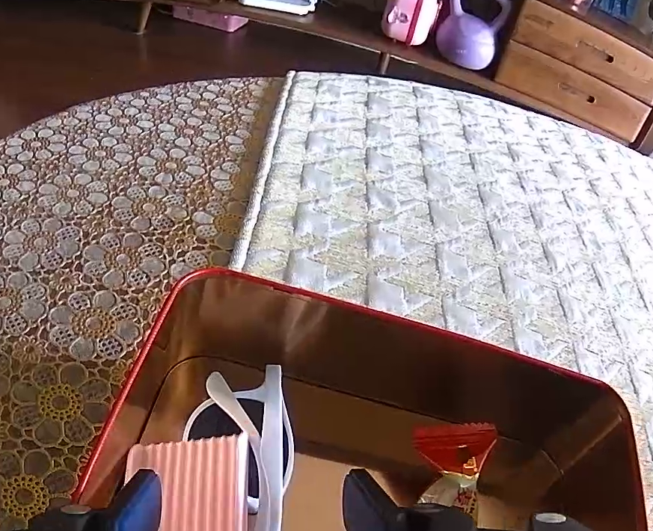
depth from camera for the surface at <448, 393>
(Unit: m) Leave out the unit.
0.217
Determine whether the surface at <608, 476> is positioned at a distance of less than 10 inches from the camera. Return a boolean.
true
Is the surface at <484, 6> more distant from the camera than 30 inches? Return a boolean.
true
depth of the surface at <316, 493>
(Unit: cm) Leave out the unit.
19.9
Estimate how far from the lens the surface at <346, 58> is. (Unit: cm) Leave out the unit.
176.1
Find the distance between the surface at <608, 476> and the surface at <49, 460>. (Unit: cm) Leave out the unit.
22.0
